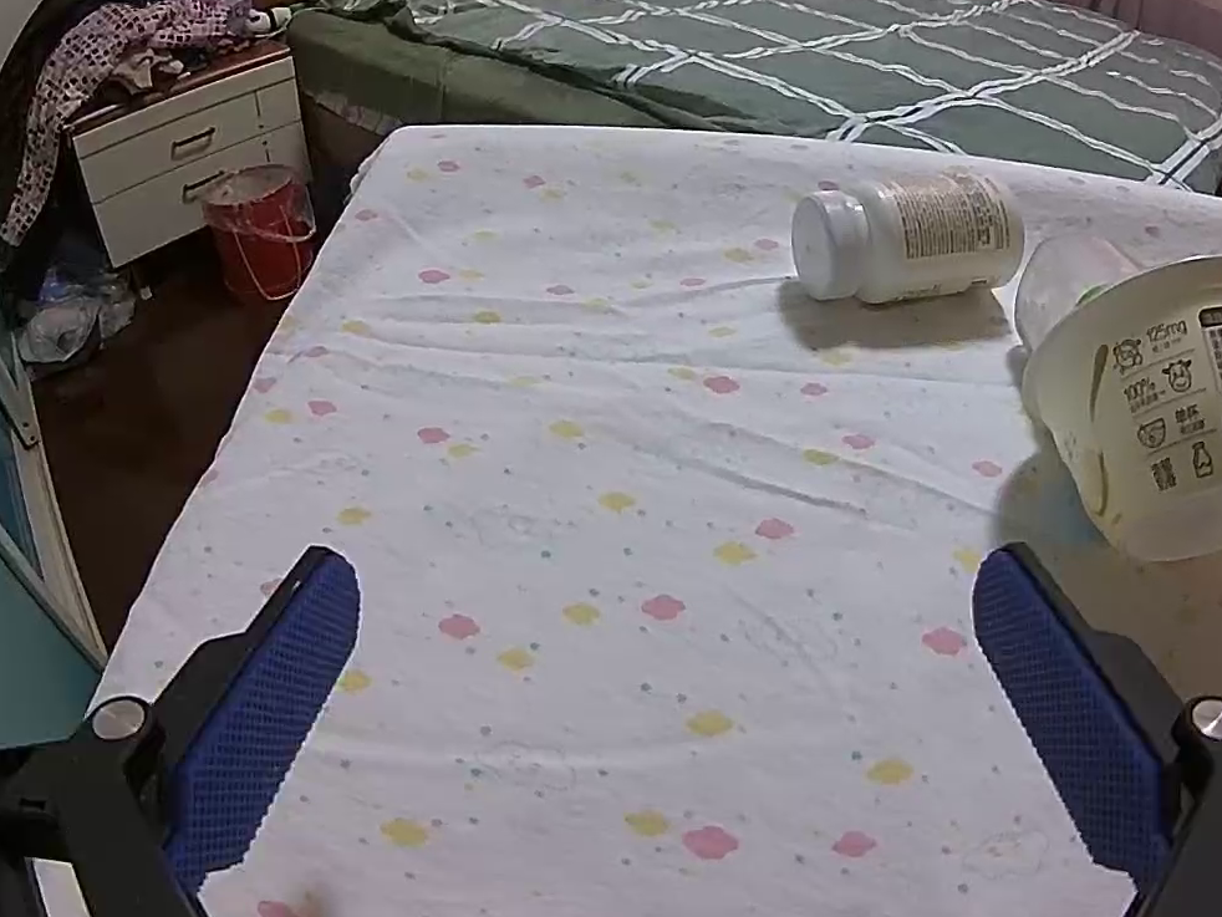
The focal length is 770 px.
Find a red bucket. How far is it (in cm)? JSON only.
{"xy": [259, 230], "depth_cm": 152.8}
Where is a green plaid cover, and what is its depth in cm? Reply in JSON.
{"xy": [764, 40], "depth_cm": 127.8}
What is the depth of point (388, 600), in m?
0.18
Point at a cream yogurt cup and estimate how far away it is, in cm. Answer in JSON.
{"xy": [1179, 401], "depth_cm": 14.9}
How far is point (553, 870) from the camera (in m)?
0.13
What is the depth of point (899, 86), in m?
1.09
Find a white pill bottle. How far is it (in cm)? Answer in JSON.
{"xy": [905, 251], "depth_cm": 25.8}
